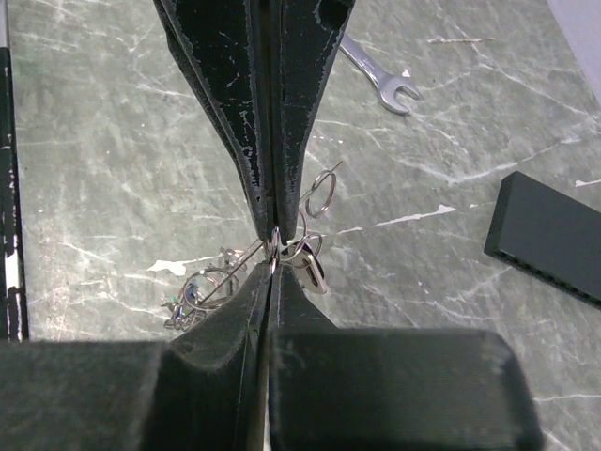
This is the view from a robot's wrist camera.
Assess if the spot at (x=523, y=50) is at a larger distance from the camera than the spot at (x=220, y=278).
yep
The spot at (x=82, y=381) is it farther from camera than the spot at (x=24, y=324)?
nope
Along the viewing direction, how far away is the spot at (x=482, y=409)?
Somewhere near 3.0cm.
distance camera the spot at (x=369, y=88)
Maybe 48.4cm.
